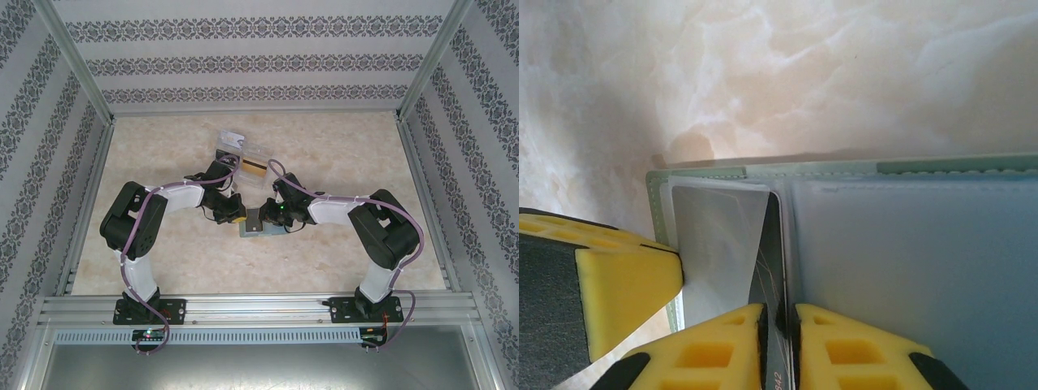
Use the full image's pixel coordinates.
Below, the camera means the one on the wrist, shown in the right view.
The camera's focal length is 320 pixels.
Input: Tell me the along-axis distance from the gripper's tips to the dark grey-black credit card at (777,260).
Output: Approx. 1.1 cm
